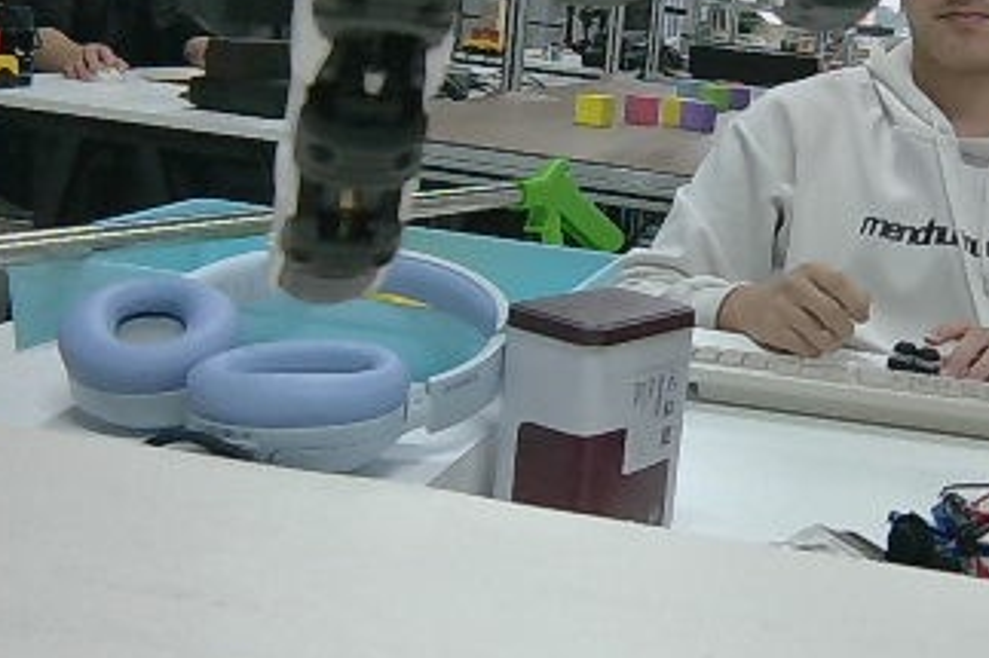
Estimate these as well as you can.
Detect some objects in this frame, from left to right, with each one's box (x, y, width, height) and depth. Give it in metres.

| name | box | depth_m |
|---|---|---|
| light blue plastic bin | [9, 199, 606, 150] | 0.797 |
| blue headphones | [58, 251, 450, 220] | 0.625 |

